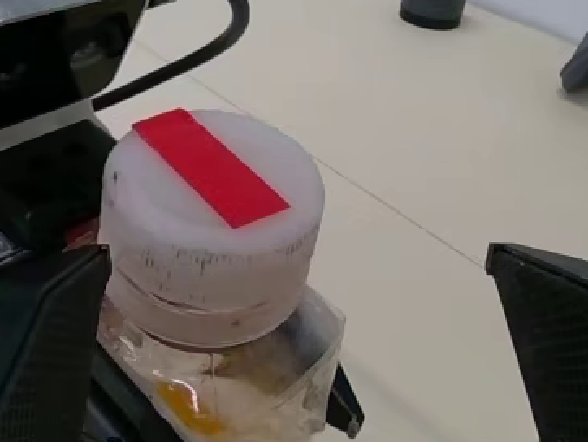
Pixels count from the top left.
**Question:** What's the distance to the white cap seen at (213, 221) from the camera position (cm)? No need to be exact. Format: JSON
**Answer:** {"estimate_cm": 11}

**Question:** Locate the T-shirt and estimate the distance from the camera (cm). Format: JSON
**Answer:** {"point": null, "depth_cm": null}

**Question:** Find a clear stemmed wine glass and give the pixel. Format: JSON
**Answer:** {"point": null}

